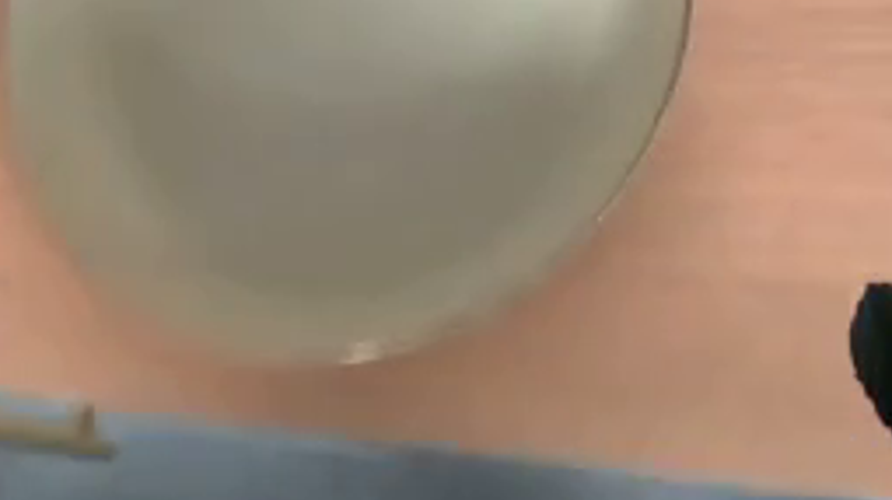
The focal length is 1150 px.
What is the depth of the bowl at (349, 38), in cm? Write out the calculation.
True size ≈ 15.8 cm
Edge pixels: (8, 38), (683, 38)
Size in pixels = 683 - 8 = 675 px
Depth = focal length * true size / size in pixels = 1150 * 15.8 / 675 = 26.9 cm
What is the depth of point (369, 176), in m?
0.257
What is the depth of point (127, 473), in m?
1.055
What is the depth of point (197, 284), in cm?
25.9
